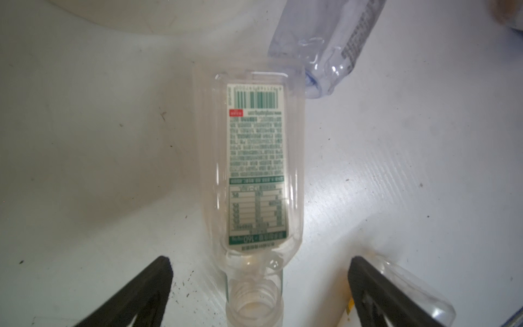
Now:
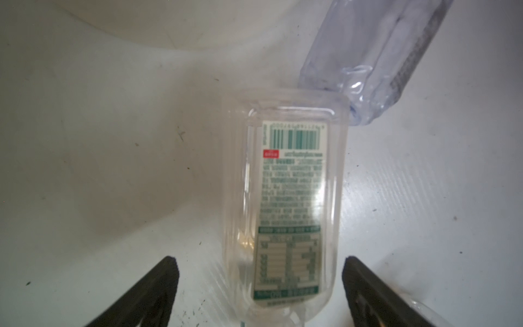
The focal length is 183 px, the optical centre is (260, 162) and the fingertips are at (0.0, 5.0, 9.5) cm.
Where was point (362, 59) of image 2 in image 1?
[315, 32]
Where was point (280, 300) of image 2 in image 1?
[253, 245]
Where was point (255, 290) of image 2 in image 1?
[230, 236]
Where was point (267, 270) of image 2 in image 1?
[239, 217]
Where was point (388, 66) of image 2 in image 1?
[338, 38]
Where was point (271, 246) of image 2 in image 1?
[241, 195]
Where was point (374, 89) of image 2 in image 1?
[327, 59]
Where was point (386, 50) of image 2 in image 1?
[336, 24]
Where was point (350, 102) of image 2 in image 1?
[306, 69]
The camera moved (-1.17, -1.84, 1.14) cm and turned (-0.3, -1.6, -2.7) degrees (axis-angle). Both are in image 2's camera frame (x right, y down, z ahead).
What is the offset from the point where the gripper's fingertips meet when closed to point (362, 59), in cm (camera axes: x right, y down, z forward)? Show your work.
In image 1: (315, 32)
Lens distortion: small
Corrected for the turn = (315, 32) rotated by (0.3, 1.6, 2.7) degrees = (327, 32)
Parallax in x = 327 − 362 = -35 px
Pixels from centre = 327 − 260 = 67 px
Depth = (focal length × move right − pixels from centre × move ahead) ÷ parallax = (183 × (-1.17) − 67 × 1.14) ÷ (-35) = (-214.11 − 76.38) ÷ (-35) = -290.49 ÷ (-35) = 8.3 cm
Right of the camera ≈ 4.6 cm
Down from the camera ≈ -4.4 cm
Offset = (right, down, depth) − fingertips = (4.6, -4.4, 8.3) − (0.0, 5.0, 9.5) = (4.6, -9.4, -1.2) cm
Between the fingers? no
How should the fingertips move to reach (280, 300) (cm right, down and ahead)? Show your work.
In image 1: (253, 245)
Lens distortion: small
Corrected for the turn = (253, 245) rotated by (0.3, 1.6, 2.7) degrees = (254, 243)
Parallax in y = 243 − 300 = -57 px
Pixels from centre = 243 − 162 = 81 px
Depth = (focal length × move down − pixels from centre × move ahead) ÷ parallax = (183 × (-1.84) − 81 × 1.14) ÷ (-57) = (-336.72 − 92.34) ÷ (-57) = -429.06 ÷ (-57) = 7.5 cm
Right of the camera ≈ 0.8 cm
Down from the camera ≈ 5.3 cm
Offset = (right, down, depth) − fingertips = (0.8, 5.3, 7.5) − (0.0, 5.0, 9.5) = (0.8, 0.3, -2.0) cm
Between the fingers? yes
